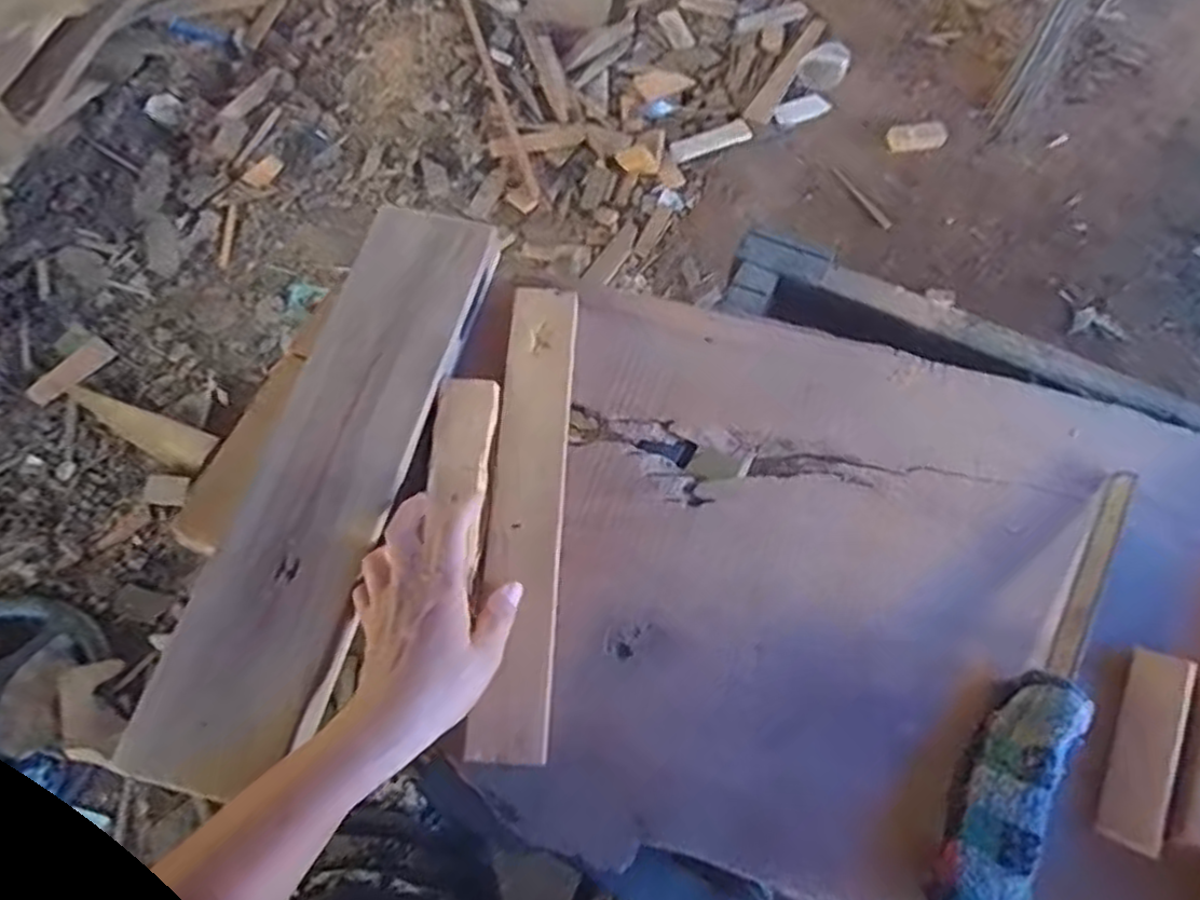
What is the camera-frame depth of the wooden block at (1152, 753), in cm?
46.7
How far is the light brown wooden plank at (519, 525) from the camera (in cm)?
54.6
